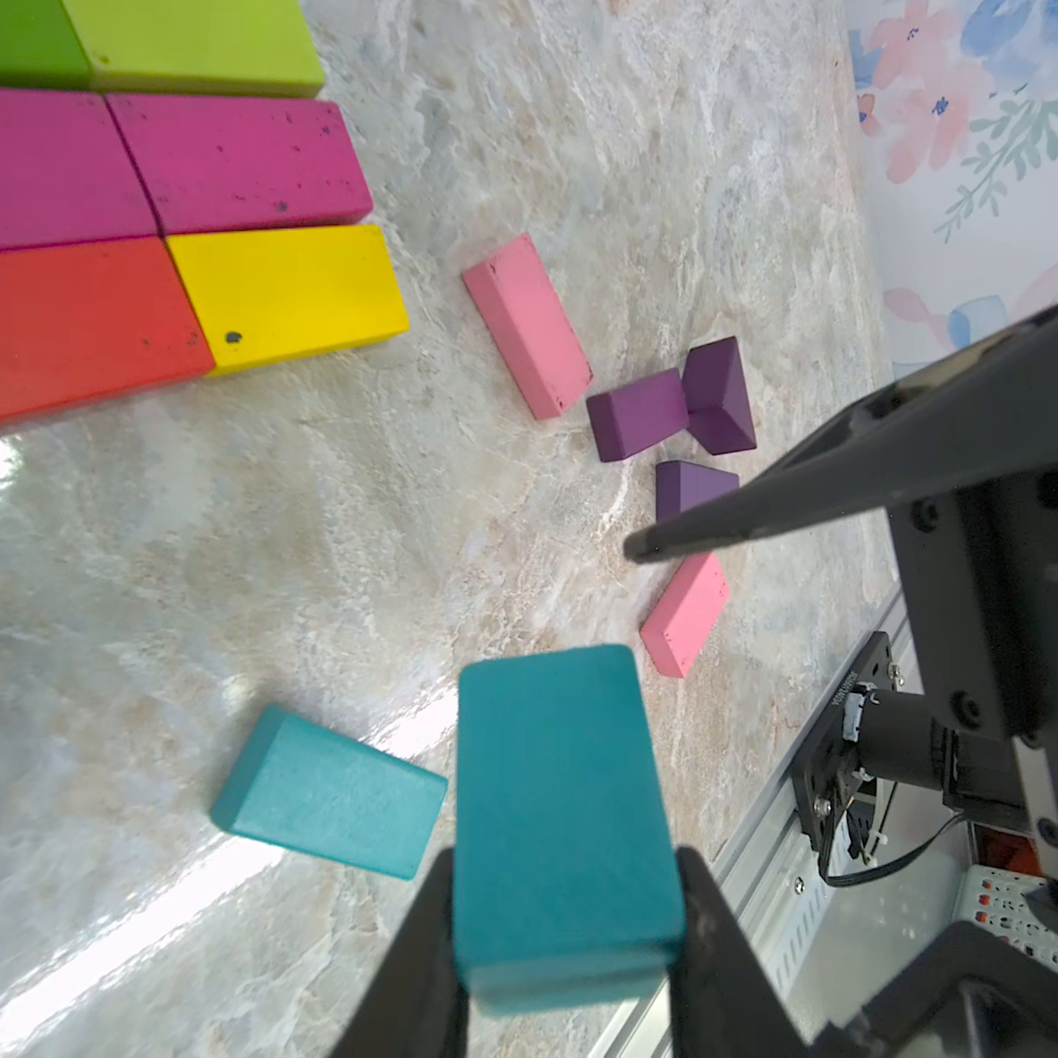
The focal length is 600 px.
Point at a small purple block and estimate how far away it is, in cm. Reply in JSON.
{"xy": [640, 415], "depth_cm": 27.6}
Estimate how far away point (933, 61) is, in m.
0.545
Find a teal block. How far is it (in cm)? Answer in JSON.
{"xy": [318, 795], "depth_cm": 16.3}
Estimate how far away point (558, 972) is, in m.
0.078
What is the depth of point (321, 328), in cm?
16.9
